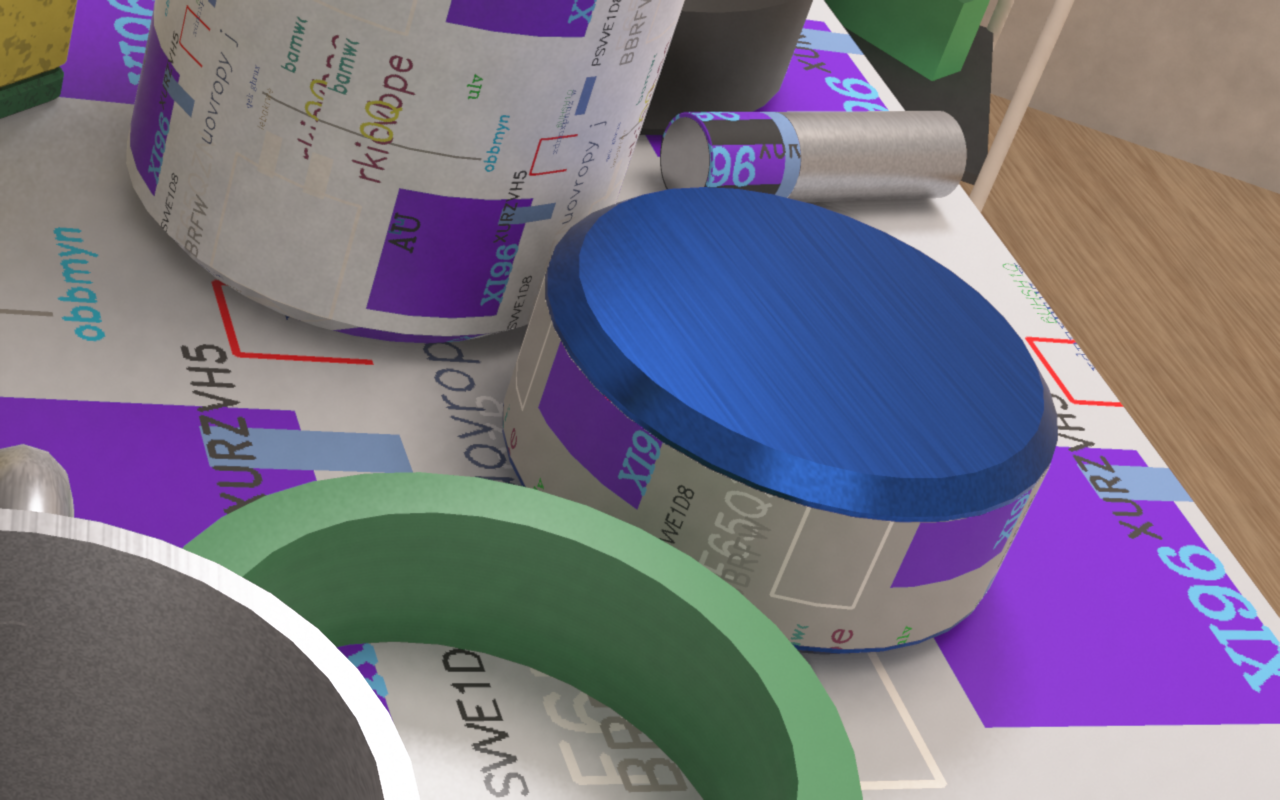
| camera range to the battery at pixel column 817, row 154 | 0.460 meters |
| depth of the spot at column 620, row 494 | 0.343 meters |
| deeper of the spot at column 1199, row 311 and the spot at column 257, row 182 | the spot at column 1199, row 311 |
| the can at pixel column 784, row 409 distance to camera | 0.343 meters |
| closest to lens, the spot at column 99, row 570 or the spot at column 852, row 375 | the spot at column 99, row 570 |
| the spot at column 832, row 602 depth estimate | 0.344 meters |
